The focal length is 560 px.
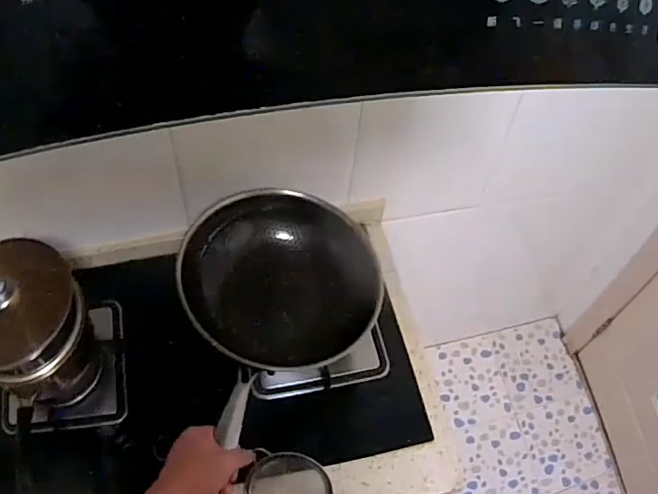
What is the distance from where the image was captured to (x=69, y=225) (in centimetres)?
92.2

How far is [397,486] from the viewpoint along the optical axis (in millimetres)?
829

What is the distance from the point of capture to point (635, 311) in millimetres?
1504

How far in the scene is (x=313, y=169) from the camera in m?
0.974

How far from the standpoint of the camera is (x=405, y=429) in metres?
0.899

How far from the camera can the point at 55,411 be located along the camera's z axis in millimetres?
785

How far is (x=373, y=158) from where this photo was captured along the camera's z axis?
3.324 feet

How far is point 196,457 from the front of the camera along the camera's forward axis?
1.866ft

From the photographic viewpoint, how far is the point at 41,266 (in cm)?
70.7
